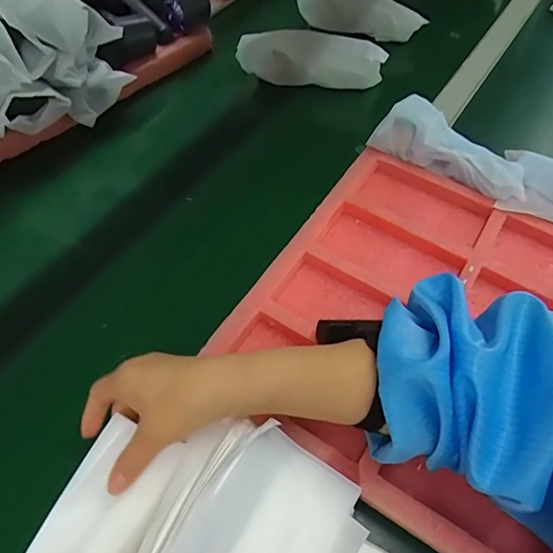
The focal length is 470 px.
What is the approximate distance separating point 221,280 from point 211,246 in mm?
52

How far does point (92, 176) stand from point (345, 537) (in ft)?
1.881

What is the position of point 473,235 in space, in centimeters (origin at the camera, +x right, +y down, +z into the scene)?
(21.4, -4.4, 50.9)

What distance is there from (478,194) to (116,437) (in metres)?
0.433

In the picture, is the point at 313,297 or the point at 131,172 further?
the point at 131,172

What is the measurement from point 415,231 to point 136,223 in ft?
1.432

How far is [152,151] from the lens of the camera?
698 mm

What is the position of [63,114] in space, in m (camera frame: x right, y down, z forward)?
(-0.266, -0.203, 0.586)

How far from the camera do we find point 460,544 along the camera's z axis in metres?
0.327

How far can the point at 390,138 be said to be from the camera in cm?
53.3

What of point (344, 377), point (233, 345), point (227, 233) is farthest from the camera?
point (227, 233)

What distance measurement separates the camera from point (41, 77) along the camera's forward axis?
1.857 ft

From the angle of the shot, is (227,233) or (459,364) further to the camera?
(227,233)

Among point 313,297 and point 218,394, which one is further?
point 313,297

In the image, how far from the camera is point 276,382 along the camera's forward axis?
313 mm

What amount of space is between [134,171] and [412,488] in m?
0.563

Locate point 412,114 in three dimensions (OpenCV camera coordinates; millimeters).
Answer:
(149, -177, 513)

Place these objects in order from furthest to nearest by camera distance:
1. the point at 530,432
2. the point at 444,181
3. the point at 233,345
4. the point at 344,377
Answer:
the point at 444,181 → the point at 233,345 → the point at 344,377 → the point at 530,432

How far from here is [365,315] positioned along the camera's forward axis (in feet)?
1.483

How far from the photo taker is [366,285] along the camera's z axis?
0.451 m

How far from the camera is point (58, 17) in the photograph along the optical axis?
0.540 meters

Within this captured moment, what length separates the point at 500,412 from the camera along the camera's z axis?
28.4 centimetres

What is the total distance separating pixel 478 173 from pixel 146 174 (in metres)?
0.463
